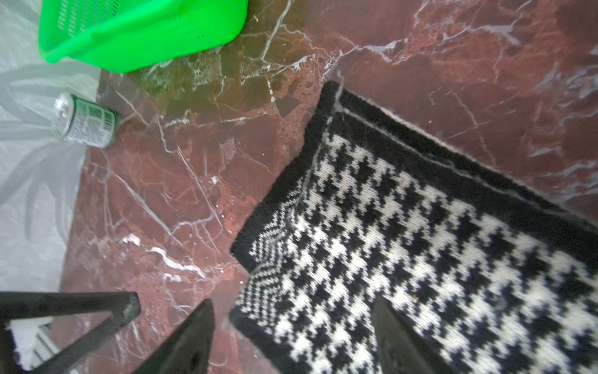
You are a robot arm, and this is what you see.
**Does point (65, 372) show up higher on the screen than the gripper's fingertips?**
No.

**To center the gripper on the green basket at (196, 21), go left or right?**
Left.

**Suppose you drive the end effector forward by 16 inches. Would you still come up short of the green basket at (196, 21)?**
No.

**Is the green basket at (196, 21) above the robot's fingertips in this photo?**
Yes.

